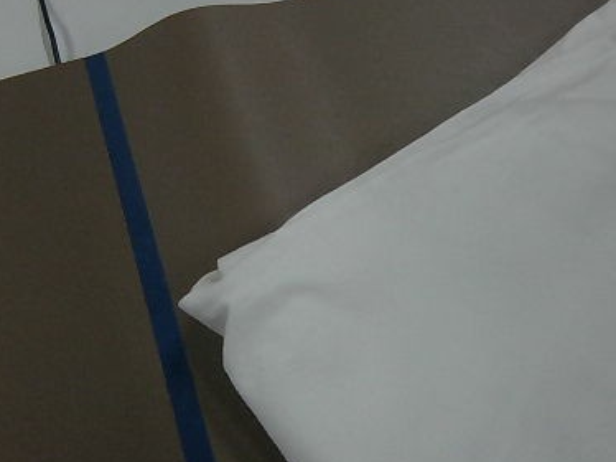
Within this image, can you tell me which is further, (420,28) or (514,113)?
(420,28)

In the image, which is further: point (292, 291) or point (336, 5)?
point (336, 5)

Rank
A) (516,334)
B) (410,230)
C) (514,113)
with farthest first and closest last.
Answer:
1. (514,113)
2. (410,230)
3. (516,334)

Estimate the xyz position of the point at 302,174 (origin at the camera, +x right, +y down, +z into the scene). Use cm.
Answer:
(-0.2, -2.5, 33.1)

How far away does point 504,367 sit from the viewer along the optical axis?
0.287 metres

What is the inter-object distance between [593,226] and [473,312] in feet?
0.211

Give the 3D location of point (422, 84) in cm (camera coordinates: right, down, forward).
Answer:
(5.3, -6.7, 35.2)

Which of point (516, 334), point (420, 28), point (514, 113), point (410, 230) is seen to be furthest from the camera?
point (420, 28)

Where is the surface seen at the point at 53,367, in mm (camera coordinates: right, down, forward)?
(-98, 52, 295)

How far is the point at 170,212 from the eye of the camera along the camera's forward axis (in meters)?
0.324

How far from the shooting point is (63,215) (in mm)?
325

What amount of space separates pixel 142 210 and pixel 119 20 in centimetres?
23.7

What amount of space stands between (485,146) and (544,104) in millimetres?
36

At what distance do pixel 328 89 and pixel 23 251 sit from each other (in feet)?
0.495

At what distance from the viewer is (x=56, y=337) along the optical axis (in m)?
0.300

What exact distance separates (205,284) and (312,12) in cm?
15.3

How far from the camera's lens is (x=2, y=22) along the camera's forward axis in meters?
0.516

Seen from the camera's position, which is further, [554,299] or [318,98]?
[318,98]

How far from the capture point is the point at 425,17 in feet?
1.215

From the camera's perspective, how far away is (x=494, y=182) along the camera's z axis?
0.324 m

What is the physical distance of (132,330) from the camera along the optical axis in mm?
300

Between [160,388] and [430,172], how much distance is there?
142 millimetres

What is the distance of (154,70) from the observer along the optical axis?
1.181ft
